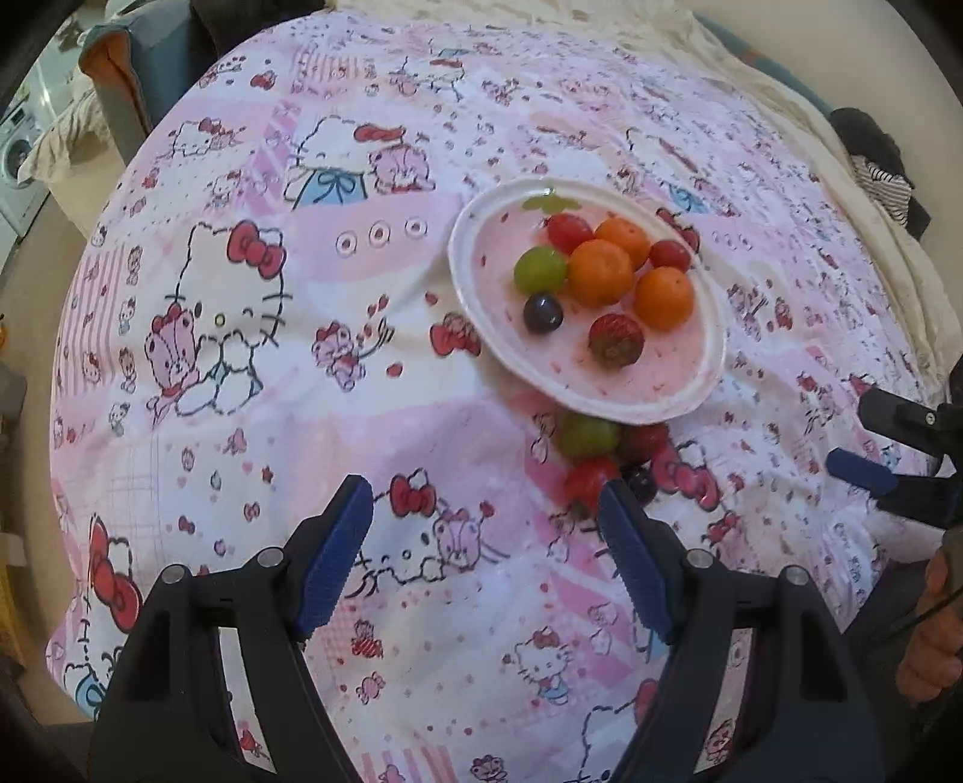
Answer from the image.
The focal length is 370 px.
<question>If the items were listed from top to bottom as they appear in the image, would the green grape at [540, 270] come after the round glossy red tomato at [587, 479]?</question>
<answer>No.</answer>
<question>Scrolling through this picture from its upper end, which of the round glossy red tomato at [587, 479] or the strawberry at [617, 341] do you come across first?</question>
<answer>The strawberry.</answer>
